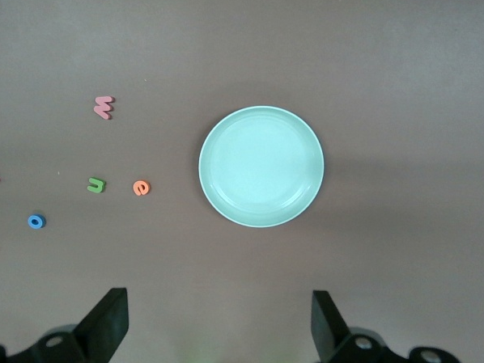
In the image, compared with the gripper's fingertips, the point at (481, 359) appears lower.
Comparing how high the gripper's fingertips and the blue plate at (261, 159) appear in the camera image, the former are lower.
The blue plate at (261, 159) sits 36.6cm from the gripper's fingertips.
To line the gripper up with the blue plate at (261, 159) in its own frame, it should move 4.5cm right and 5.7cm up.
